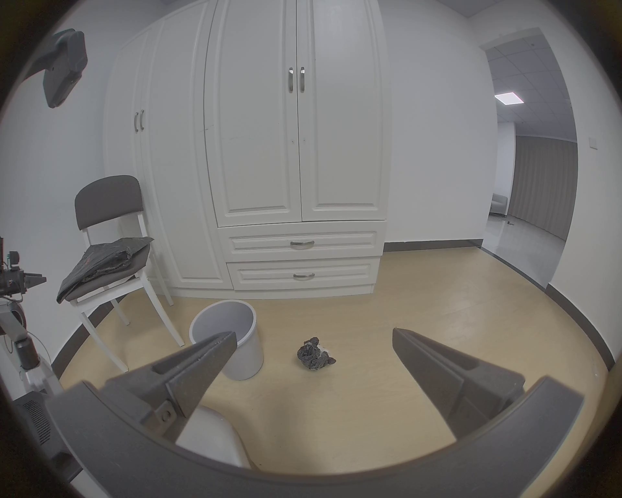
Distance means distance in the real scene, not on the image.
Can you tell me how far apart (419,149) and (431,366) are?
1570 millimetres

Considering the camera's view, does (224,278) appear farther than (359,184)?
Yes

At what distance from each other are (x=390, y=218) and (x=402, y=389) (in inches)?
48.32

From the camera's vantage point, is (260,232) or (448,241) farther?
(448,241)

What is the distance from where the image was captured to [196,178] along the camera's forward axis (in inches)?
24.49

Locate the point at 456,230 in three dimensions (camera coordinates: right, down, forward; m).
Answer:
(1.515, -0.197, 1.388)

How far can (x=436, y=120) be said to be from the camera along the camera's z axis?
0.96m

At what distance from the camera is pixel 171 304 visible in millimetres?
836

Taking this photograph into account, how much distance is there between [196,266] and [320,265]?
678 mm

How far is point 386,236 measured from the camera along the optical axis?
1395mm

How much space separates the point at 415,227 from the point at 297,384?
1499 mm

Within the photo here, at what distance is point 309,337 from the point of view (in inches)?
27.27

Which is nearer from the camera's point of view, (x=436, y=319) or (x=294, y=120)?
(x=294, y=120)

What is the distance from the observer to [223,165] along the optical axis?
61.3cm

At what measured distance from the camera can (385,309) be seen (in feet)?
2.69

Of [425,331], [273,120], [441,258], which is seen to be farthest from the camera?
[441,258]

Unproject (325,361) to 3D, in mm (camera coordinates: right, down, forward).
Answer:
(51, 384, 509)

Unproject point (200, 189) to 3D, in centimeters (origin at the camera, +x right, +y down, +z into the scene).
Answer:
(-49.5, -27.0, 64.7)

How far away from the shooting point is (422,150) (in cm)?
108.2

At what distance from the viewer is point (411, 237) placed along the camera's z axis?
1.42 meters

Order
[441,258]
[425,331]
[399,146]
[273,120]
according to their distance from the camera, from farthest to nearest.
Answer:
[441,258] → [399,146] → [425,331] → [273,120]

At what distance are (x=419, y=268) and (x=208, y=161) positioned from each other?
1503 millimetres

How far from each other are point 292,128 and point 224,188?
37.8 centimetres
